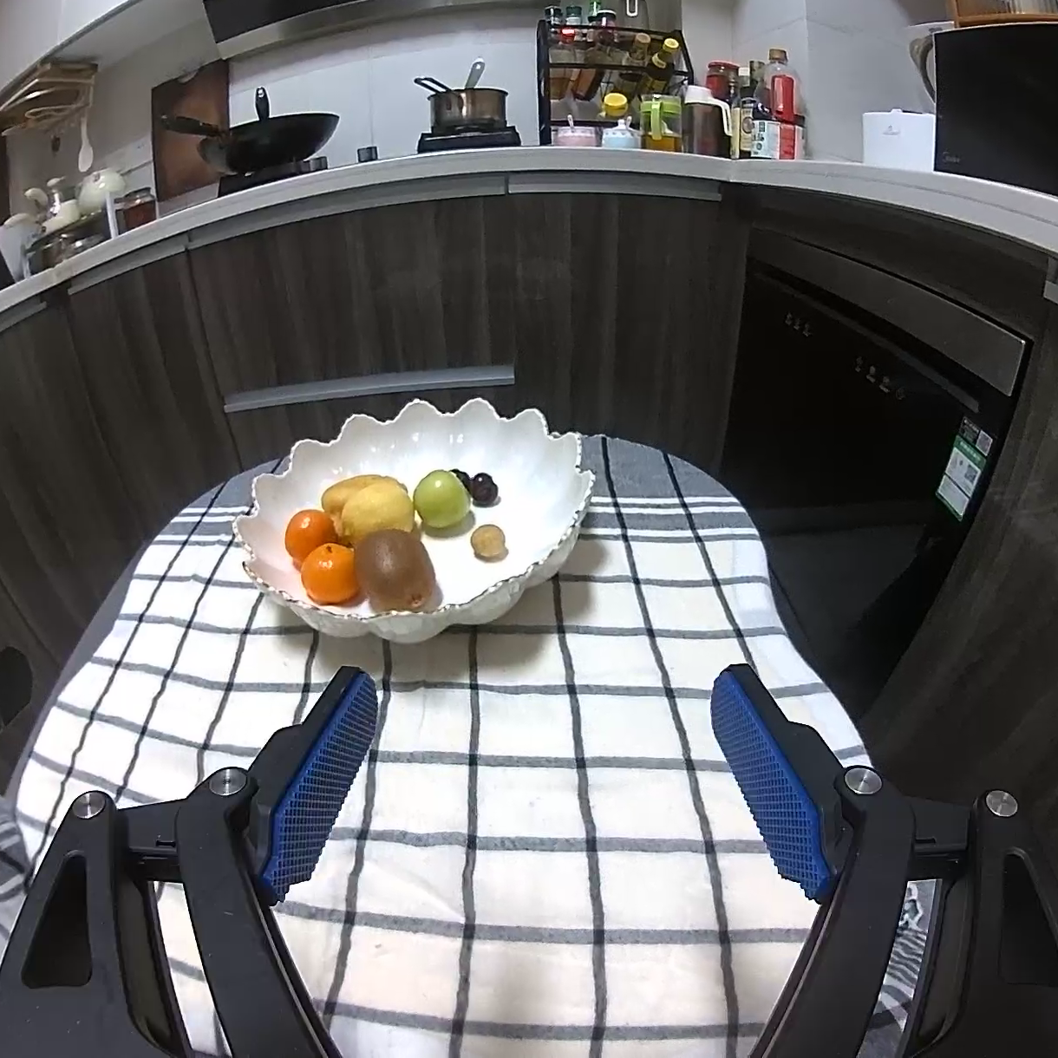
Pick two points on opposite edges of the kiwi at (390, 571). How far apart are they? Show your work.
Real size ≈ 5.2 cm
Edges: (358, 578), (431, 563)
Apparent size = sqrt((431 - 358)^2 + (578 - 563)^2) = 75 px
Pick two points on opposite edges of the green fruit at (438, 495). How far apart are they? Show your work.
Real size ≈ 4.7 cm
Edges: (425, 476), (456, 523)
Apparent size = sqrt((456 - 425)^2 + (523 - 476)^2) = 56 px
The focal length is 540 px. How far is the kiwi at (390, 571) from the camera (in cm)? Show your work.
Distance = focal length * real size / apparent size = 540 * 5.2 / 75 = 37.4 cm
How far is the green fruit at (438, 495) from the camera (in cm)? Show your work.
Distance = focal length * real size / apparent size = 540 * 4.7 / 56 = 45.3 cm
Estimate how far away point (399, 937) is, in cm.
19.6
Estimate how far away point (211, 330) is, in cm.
81.6
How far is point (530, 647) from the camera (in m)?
0.356
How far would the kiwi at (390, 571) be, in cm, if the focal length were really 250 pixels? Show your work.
Distance = focal length * real size / apparent size = 250 * 5.2 / 75 = 17.3 cm
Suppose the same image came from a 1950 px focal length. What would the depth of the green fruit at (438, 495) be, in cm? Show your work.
Distance = focal length * real size / apparent size = 1950 * 4.7 / 56 = 163.7 cm
